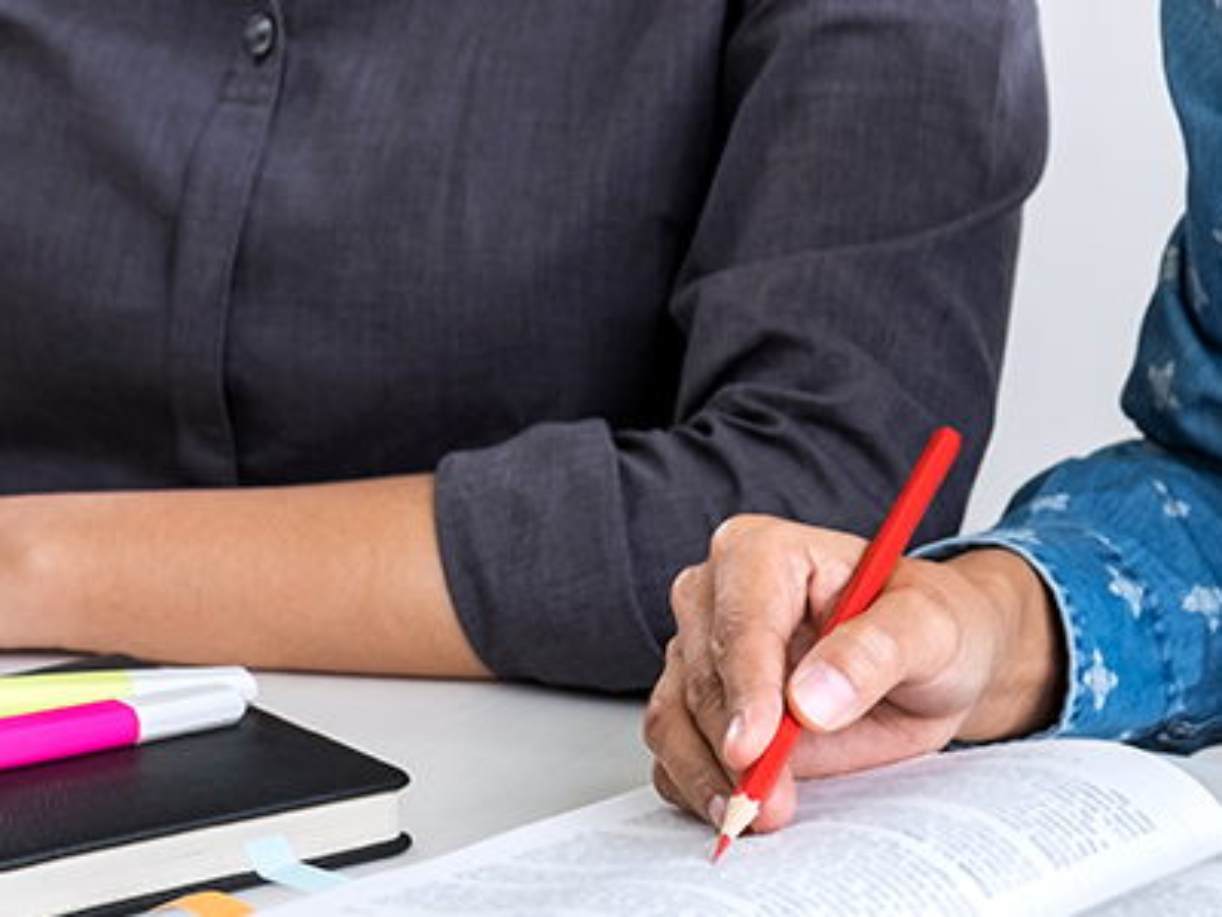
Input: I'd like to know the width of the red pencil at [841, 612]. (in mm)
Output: About 6mm.
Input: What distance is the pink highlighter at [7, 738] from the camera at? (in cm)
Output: Around 99.3cm.
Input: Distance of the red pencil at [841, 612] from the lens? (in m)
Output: It's 0.992m away.
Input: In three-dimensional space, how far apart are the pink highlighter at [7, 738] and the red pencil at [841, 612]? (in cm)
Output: 22.4cm or so.
